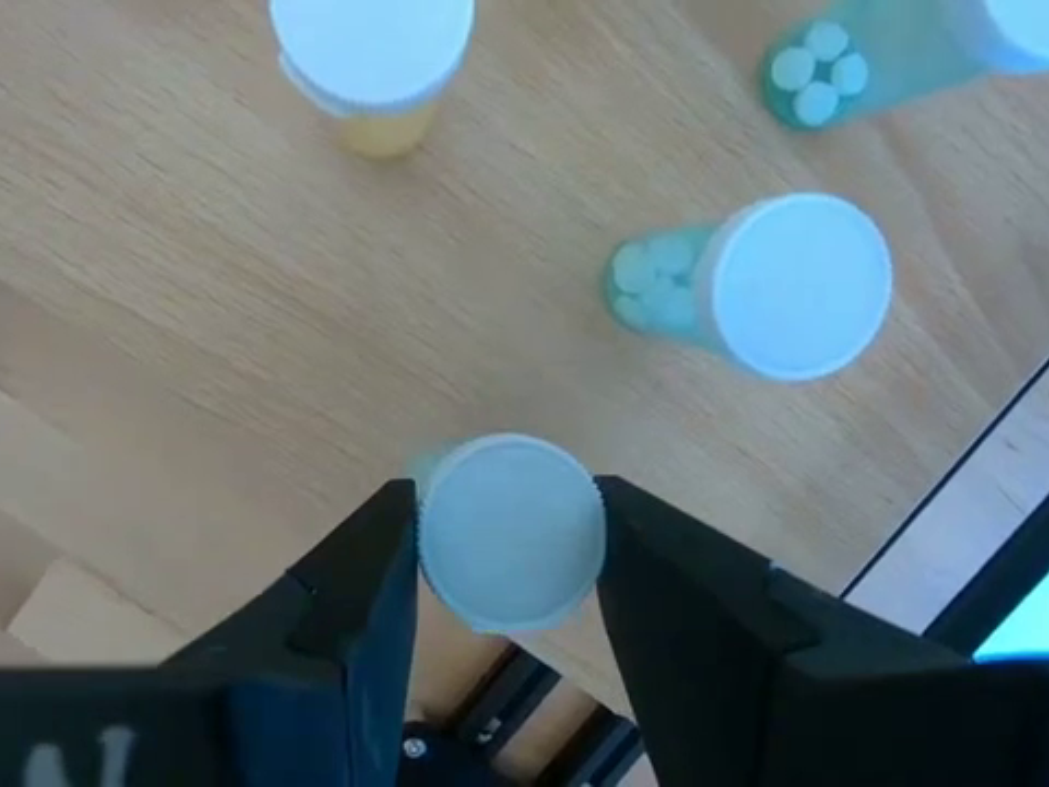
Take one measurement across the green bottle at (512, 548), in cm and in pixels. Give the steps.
Physical size ≈ 2.7 cm
Endpoints: (508, 433), (516, 632)
Apparent size = √((516 − 508)² + (632 − 433)²) = 199 px
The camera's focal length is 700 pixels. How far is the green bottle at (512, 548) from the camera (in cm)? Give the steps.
Depth = focal length × physical size / apparent size = 700 × 2.7 / 199 = 9.5 cm
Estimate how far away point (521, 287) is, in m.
0.16
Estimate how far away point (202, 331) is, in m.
0.15
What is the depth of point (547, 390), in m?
0.16
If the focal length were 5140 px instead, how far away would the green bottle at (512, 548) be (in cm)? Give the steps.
Depth = focal length × physical size / apparent size = 5140 × 2.7 / 199 = 69.7 cm
